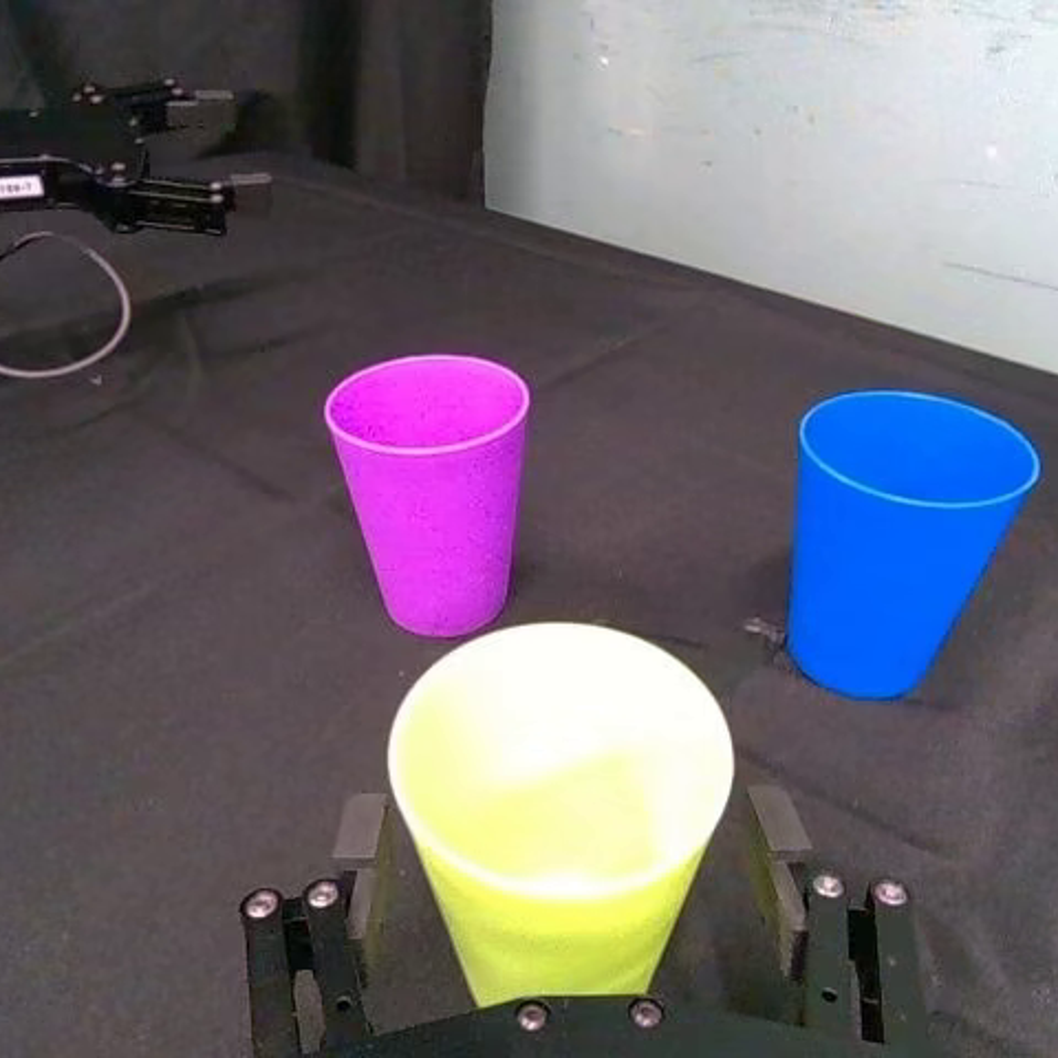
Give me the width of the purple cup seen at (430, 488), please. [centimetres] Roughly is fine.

I'd estimate 5 centimetres.

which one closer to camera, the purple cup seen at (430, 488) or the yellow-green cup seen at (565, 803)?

the yellow-green cup

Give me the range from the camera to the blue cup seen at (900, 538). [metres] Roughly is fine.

I'd estimate 0.23 metres.

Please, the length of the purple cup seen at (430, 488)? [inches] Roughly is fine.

4 inches, roughly.

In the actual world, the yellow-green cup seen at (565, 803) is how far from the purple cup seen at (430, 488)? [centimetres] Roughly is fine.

Roughly 10 centimetres in a straight line.

